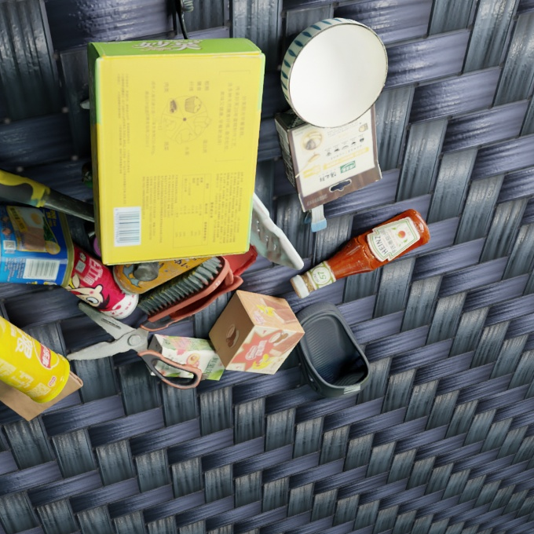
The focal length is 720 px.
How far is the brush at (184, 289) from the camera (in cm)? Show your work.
Edge pixels: (144, 322), (234, 273)
Real size across the line of sight ≈ 13.3 cm
Size in the image = √((234 - 144)² + (322 - 273)²) = 102 px
Depth = focal length × real size / size in the image = 720 × 13.3 / 102 = 93.9 cm
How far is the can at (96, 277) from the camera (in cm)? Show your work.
Edge pixels: (72, 265), (133, 311)
Real size across the line of sight ≈ 9.7 cm
Size in the image = √((133 - 72)² + (311 - 265)²) = 76 px
Depth = focal length × real size / size in the image = 720 × 9.7 / 76 = 91.9 cm
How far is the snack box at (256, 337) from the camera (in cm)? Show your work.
Edge pixels: (209, 332), (304, 332)
Real size across the line of sight ≈ 14.2 cm
Size in the image = 304 - 209 = 95 px
Depth = focal length × real size / size in the image = 720 × 14.2 / 95 = 107.6 cm
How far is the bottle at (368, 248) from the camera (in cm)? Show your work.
Edge pixels: (294, 290), (425, 222)
Real size across the line of sight ≈ 21.5 cm
Size in the image = √((425 - 294)² + (290 - 222)²) = 148 px
Depth = focal length × real size / size in the image = 720 × 21.5 / 148 = 104.6 cm
